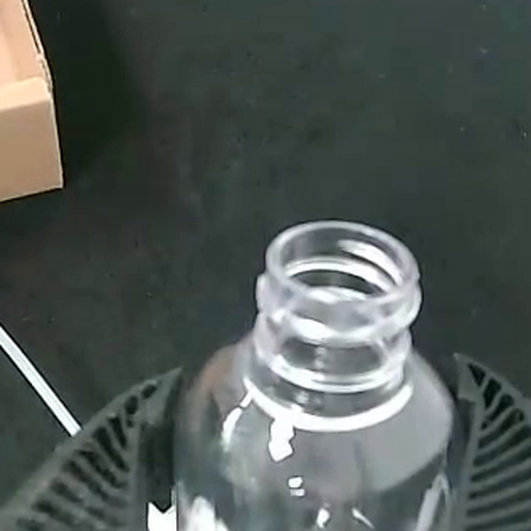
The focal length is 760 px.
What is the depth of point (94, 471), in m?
0.106
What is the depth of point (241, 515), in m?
0.109
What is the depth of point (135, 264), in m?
0.233
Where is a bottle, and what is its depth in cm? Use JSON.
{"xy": [316, 425], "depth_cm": 10.6}
